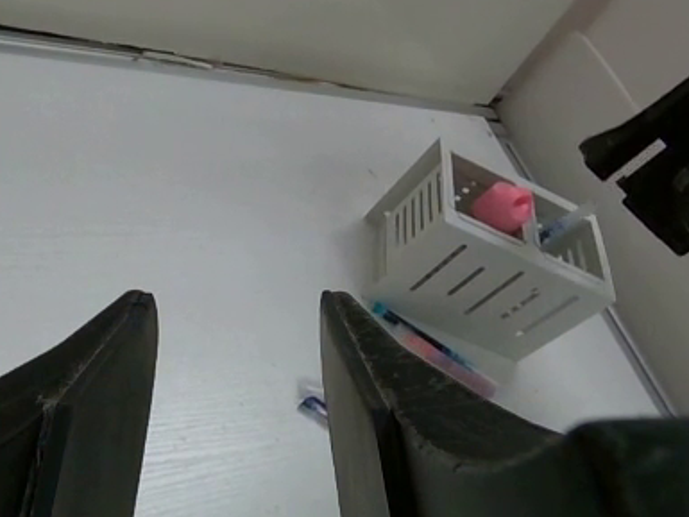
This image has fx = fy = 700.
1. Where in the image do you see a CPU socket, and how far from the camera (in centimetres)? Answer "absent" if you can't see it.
absent
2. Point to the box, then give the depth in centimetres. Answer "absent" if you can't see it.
x=467, y=274, 64 centimeters
